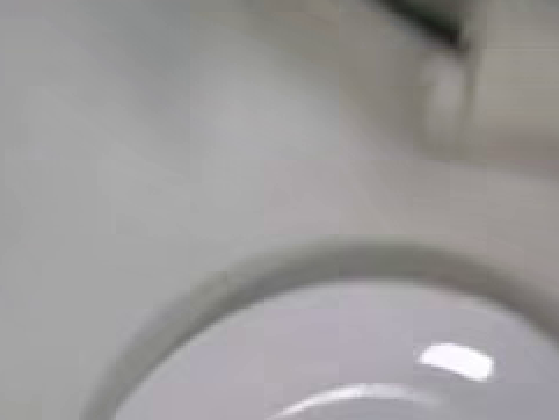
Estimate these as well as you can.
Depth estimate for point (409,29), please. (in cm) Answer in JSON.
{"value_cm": 30.0}

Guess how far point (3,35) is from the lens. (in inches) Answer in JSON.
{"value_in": 16.1}

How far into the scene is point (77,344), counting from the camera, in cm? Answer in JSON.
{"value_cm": 37.8}

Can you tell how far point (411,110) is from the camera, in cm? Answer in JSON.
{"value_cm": 40.5}

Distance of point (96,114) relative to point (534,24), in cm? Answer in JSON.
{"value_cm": 22.8}

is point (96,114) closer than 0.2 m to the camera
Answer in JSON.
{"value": false}

